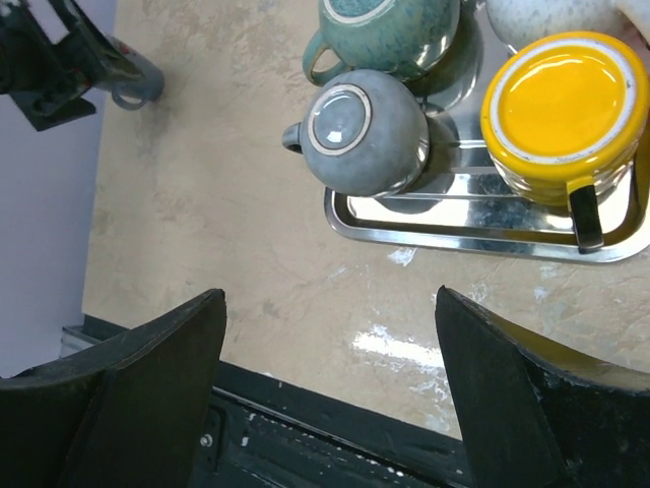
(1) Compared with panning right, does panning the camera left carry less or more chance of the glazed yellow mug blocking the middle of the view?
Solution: less
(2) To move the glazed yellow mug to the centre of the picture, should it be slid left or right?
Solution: left
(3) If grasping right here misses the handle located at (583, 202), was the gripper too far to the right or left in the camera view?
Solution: left
